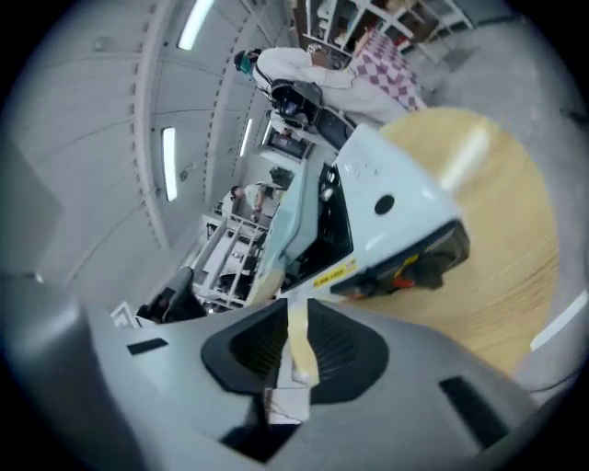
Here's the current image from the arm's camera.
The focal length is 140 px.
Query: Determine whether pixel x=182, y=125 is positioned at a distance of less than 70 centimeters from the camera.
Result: No.
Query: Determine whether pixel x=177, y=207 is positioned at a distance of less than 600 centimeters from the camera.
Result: Yes.
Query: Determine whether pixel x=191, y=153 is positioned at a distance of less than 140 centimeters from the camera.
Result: No.
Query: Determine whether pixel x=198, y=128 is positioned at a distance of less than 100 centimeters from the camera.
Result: No.
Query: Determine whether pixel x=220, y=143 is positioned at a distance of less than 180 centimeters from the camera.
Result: No.
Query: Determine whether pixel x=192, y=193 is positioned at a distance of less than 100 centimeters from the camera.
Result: No.
